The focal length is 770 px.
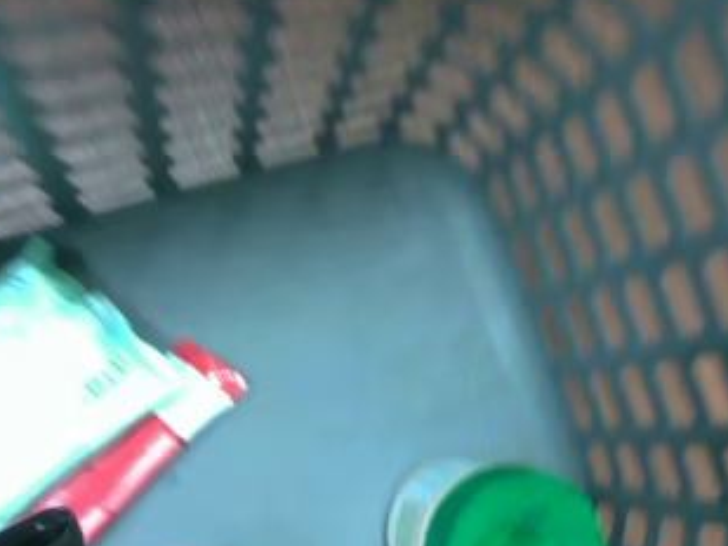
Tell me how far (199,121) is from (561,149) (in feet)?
0.459

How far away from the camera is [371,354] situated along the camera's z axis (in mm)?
364

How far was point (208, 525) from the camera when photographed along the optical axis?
1.096 feet

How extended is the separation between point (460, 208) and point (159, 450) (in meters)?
0.178

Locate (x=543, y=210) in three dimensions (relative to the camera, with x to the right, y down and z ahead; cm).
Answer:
(7.9, -2.7, 32.9)

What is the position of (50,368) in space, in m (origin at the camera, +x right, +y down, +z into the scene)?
(-0.116, 0.036, 0.304)

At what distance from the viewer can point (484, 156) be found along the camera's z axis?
35.8cm

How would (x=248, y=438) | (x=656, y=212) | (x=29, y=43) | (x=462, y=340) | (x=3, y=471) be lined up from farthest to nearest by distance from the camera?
(x=462, y=340), (x=248, y=438), (x=3, y=471), (x=656, y=212), (x=29, y=43)

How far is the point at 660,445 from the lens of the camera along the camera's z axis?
301 mm

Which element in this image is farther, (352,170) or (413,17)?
(352,170)

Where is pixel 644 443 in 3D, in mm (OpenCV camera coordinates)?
(119, 72, 311)

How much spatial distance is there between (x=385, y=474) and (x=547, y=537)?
9.4cm

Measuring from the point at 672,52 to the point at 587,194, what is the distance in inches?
3.03

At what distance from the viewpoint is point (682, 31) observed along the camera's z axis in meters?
0.223

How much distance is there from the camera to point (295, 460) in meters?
0.346

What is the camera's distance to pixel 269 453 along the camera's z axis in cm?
34.5

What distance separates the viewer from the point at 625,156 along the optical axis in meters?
0.269

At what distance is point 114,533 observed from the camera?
32.7 cm

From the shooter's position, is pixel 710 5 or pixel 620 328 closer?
pixel 710 5

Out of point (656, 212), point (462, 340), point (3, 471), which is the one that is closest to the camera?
point (656, 212)

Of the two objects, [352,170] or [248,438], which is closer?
[248,438]

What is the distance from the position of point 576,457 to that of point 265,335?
0.524ft

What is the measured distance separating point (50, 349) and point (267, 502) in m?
0.110
